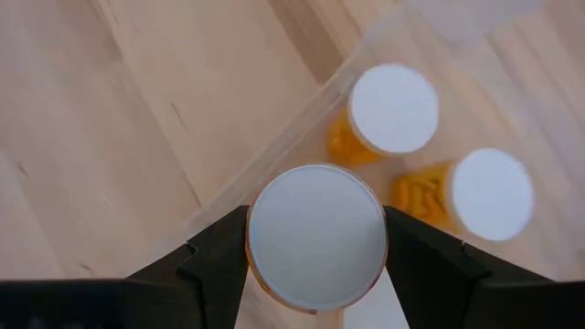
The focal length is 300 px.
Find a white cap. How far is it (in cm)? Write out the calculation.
Location: (317, 242)
Edge pixels: (317, 164), (317, 310)
Span in pixels = 310 - 164 = 146 px
Actual span ≈ 4.3 cm
Distance = focal length · actual span / span in pixels = 300 · 4.3 / 146 = 8.8 cm
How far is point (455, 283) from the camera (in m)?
0.065
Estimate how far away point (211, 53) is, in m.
0.211
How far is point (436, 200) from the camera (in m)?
0.161
